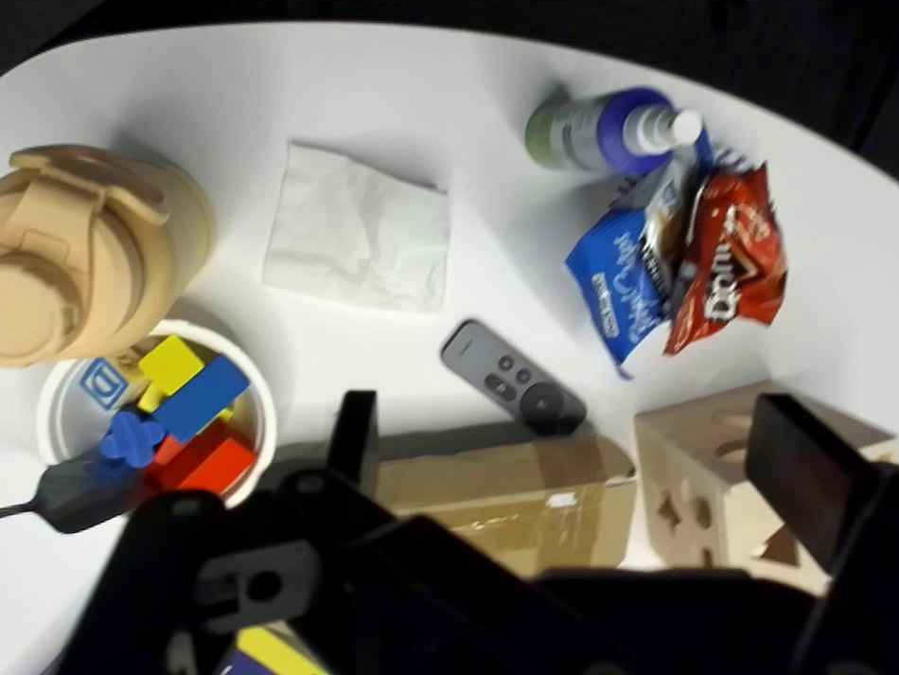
### From where this photo was taken, how far away is the yellow block located at (170, 365) (centimetres)? Reply in plain English.
The camera is separated from the yellow block located at (170, 365) by 45.7 centimeters.

### Which has the larger distance to the camera, the blue block located at (202, 399) or the tabletop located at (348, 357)? Reply in plain English.
Between the blue block located at (202, 399) and the tabletop, the object deeper in the scene is the tabletop.

### Please determine how far apart the grey remote control located at (513, 377) and the brown cardboard box located at (499, 489) are. Measure in centimetres. Reply in plain English.
The Euclidean distance from the grey remote control to the brown cardboard box located at (499, 489) measures 9.8 centimeters.

### Jaw opening for the blue block located at (202, 399) (centimetres)? Reply in plain English.
The blue block located at (202, 399) has a width of 3.0 centimeters.

### Work out whether the pale wooden cube-shaped box located at (674, 474) or the tan bottle located at (55, 259) is the more distant one. Reply in plain English.
When the pale wooden cube-shaped box located at (674, 474) and the tan bottle located at (55, 259) are compared by camera distance, the farther is the pale wooden cube-shaped box.

